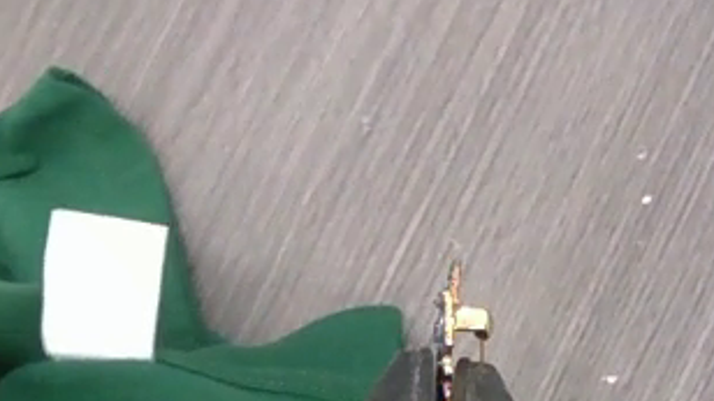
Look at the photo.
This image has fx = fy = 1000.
Which way should the camera pan to push the white rectangular tag located at 105,249 out of the frame as quickly as possible: right or left?
right

If each half of the frame held a separate inventory, which half's inventory, left or right, would be missing the white rectangular tag located at 105,249?
right

